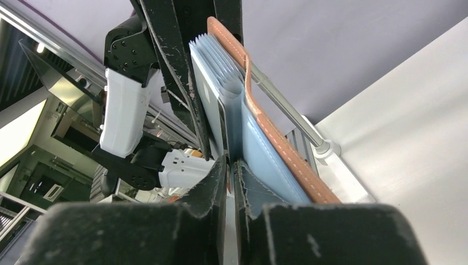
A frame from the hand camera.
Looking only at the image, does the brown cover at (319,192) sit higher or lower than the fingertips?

lower

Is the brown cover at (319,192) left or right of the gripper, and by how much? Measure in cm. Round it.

right 3

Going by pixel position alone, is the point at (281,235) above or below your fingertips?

below

